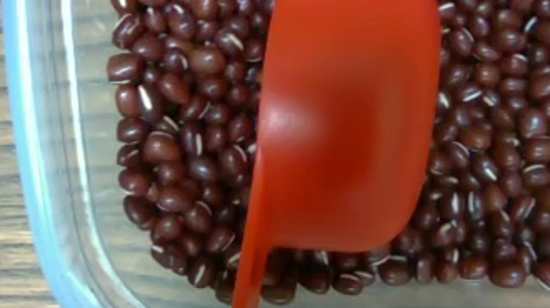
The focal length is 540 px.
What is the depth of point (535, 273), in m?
0.134
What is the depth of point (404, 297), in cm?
17.5
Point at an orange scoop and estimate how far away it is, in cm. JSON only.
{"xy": [354, 40], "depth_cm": 9.1}
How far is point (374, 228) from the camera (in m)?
0.099
